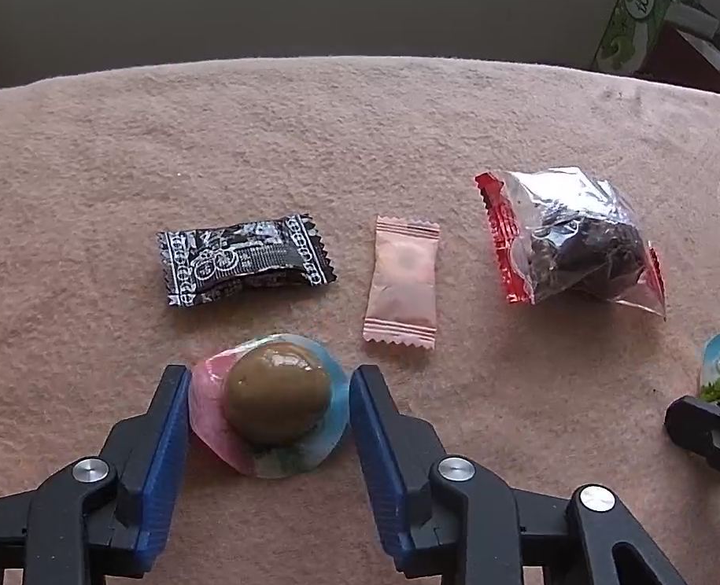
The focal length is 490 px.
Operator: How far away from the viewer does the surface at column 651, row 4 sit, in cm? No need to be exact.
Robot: About 63 centimetres from the camera.
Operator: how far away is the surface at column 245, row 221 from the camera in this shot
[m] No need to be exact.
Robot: About 0.16 metres.
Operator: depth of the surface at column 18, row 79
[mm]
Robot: Around 530 millimetres.
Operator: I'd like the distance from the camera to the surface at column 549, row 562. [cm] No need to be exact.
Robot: The depth is 7 centimetres.
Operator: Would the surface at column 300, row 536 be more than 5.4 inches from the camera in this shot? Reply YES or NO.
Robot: NO
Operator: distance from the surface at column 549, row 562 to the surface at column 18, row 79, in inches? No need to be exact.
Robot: They're about 31 inches apart.
